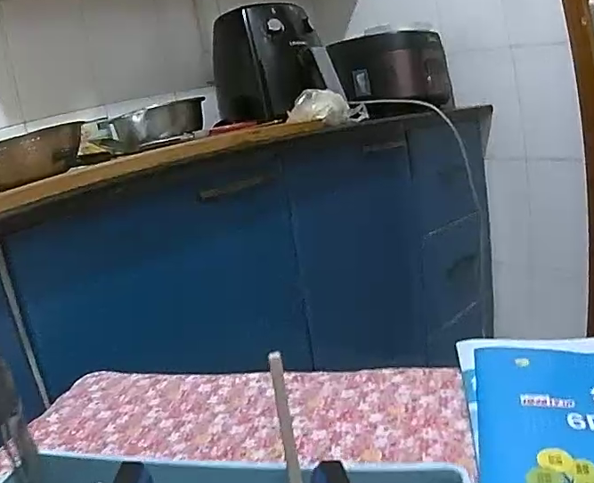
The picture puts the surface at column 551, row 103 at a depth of 1.3 metres.
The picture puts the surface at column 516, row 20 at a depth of 1.3 metres.
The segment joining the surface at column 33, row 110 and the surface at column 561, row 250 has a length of 1.3 metres.
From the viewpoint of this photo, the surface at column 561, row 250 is 1.4 metres away.
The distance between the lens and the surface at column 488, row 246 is 1.5 metres.
